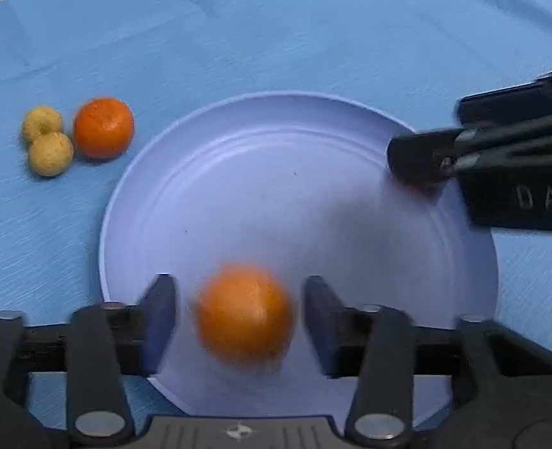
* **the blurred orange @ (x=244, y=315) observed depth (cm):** 14.4
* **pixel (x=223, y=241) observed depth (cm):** 25.1
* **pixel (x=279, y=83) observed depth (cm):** 32.4
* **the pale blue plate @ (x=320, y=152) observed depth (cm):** 28.5
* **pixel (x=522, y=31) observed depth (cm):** 40.3
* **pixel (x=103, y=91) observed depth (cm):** 30.2
